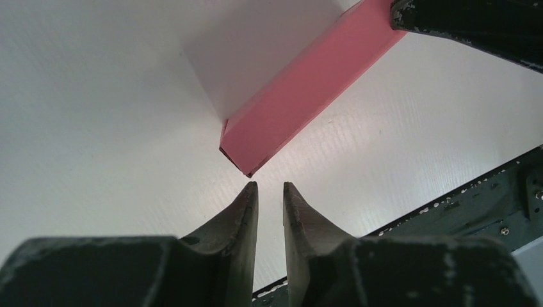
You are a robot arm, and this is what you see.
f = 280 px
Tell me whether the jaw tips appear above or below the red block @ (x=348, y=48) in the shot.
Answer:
below
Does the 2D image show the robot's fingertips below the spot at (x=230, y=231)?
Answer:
no
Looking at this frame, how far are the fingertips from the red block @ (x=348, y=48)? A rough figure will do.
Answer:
3 in
